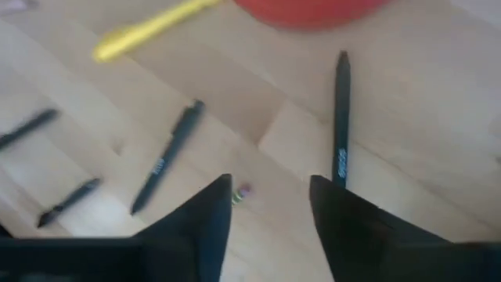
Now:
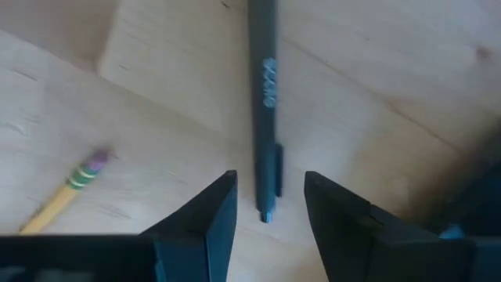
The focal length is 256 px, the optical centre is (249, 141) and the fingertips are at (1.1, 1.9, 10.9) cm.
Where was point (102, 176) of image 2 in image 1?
[245, 200]
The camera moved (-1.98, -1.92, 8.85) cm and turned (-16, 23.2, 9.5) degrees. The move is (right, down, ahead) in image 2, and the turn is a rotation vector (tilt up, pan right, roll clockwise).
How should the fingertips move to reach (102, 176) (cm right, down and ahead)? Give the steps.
In image 1: (245, 200)
Lens distortion: small
Corrected for the turn = (245, 200) rotated by (16, -23.2, -9.5) degrees = (141, 138)
Shift in x = 141 − 102 = 39 px
Pixels from centre = 141 − 249 = -108 px
Depth = (focal length × move right − pixels from centre × move ahead) / shift = (256 × (-1.98) − (-108) × 8.85) / 39 = (-506.88 − (-955.8)) / 39 = 448.92 / 39 = 11.5 cm
Right of the camera = (x − centre x) × depth / focal length = (102 − 249) × 11.5 / 256 = -6.6 cm
Down from the camera = (y − centre y) × depth / focal length = (176 − 141) × 11.5 / 256 = 1.6 cm
Offset = (right, down, depth) − fingertips = (-6.6, 1.6, 11.5) − (1.1, 1.9, 10.9) = (-7.7, -0.3, 0.6) cm
Between the fingers? no
